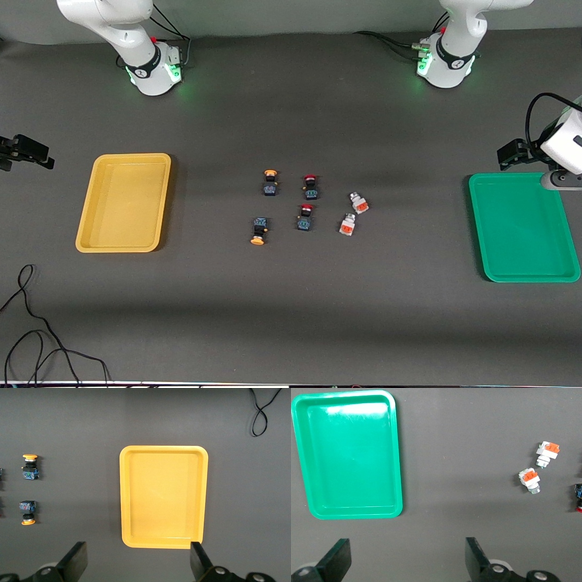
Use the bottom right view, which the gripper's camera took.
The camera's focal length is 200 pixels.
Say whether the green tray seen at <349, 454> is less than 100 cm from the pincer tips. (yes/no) yes
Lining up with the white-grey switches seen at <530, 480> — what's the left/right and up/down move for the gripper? right 28.9 cm, then up 2.3 cm
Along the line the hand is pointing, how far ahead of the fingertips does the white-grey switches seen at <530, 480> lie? 34.0 cm
